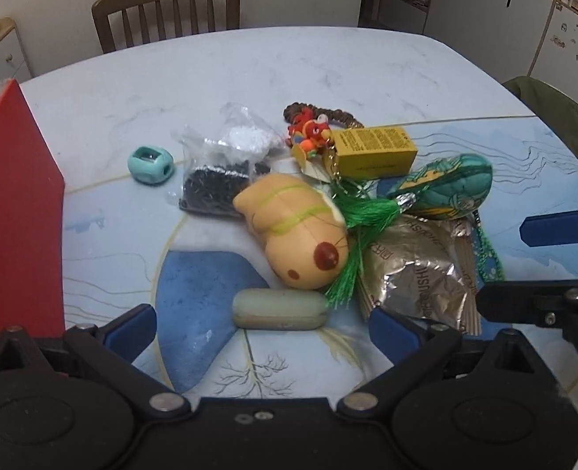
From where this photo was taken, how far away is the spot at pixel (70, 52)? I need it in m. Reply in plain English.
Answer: From the lens, the spot at pixel (70, 52) is about 0.803 m away.
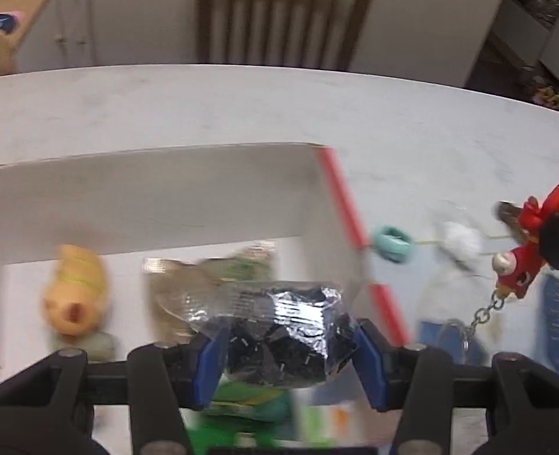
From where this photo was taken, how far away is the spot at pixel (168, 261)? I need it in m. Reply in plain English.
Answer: From the lens, the spot at pixel (168, 261) is about 0.344 m away.
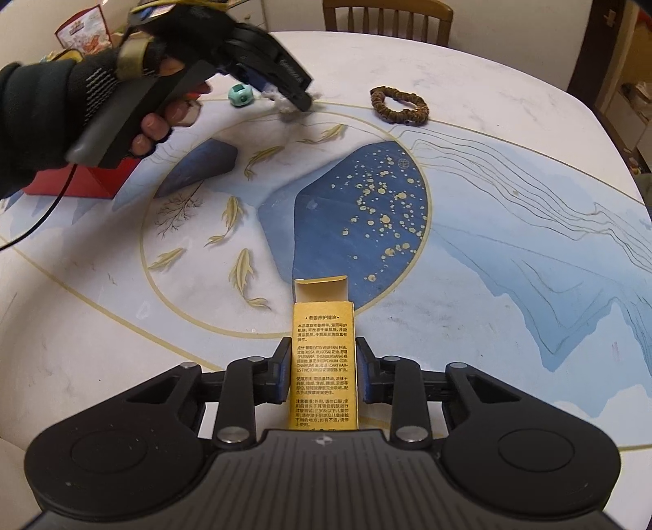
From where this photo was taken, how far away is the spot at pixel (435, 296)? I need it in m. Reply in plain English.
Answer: From the lens, the spot at pixel (435, 296) is about 0.187 m away.
